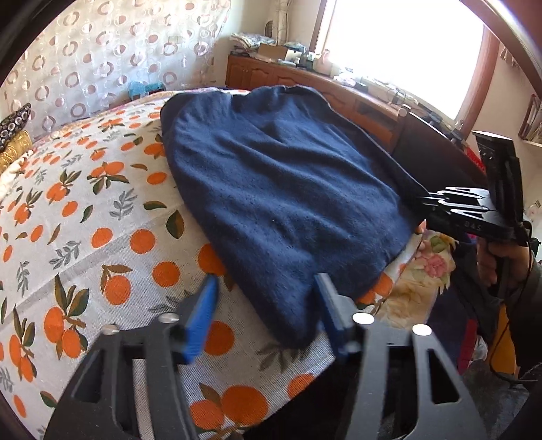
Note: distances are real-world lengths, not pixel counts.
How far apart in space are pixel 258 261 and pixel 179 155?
0.120 meters

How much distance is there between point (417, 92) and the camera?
38.56 inches

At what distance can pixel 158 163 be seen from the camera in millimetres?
187

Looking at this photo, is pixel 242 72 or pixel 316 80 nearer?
pixel 316 80

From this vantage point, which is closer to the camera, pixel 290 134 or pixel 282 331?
pixel 282 331

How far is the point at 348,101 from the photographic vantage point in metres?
1.070

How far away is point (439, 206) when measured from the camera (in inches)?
6.20

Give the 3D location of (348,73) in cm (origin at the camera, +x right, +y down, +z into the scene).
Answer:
(62.1, -116.4, 116.3)

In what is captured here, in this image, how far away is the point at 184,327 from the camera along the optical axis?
0.230ft

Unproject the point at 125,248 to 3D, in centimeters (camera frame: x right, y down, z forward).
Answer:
(-10.0, 1.5, 12.4)

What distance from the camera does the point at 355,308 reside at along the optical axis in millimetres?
83

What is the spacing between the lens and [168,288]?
116mm

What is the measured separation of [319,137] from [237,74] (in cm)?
201.4

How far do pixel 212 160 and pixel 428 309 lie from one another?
56.0 centimetres

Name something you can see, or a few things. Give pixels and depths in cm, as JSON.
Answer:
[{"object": "navy blue garment", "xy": [277, 190], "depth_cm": 15.7}, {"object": "orange-print cover", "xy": [101, 237], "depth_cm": 12.4}]

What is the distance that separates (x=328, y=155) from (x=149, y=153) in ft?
0.621

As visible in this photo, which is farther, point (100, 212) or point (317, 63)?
point (317, 63)

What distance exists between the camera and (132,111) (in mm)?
267
